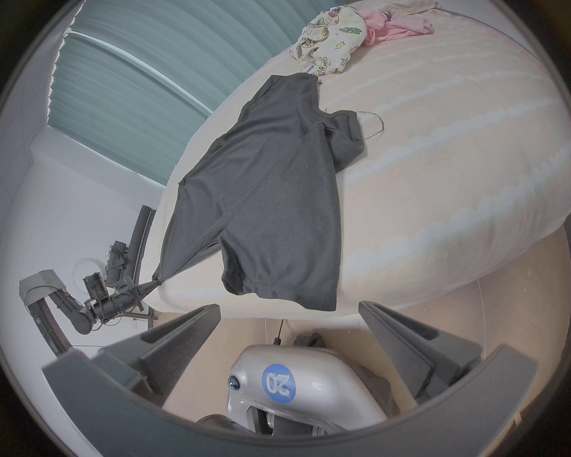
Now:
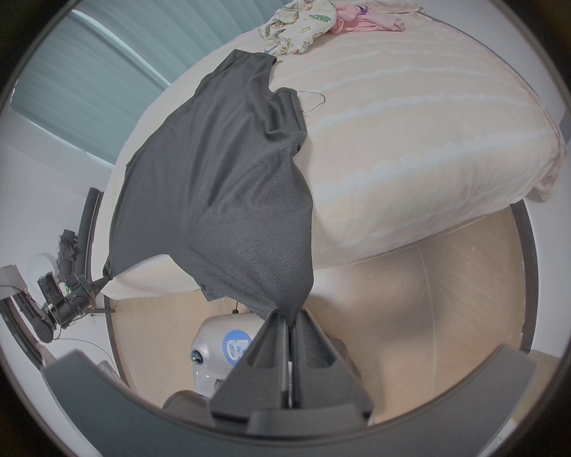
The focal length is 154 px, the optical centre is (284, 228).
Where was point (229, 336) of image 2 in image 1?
[270, 368]
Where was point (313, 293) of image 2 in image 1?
[361, 326]
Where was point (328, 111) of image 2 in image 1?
[389, 141]
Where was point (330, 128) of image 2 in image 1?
[397, 166]
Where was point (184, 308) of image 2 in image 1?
[225, 327]
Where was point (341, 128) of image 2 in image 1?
[410, 164]
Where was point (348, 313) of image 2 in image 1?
hidden
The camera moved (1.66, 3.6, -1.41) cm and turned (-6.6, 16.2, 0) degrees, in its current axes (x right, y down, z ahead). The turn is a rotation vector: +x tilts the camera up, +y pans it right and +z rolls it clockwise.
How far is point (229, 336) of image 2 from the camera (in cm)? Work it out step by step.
In image 1: (270, 368)
Lens distortion: too large to triangulate
Depth by eye ≈ 31.4 cm
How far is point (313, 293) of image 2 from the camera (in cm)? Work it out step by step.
In image 1: (361, 326)
Lens distortion: too large to triangulate
Depth by eye ≈ 51.6 cm
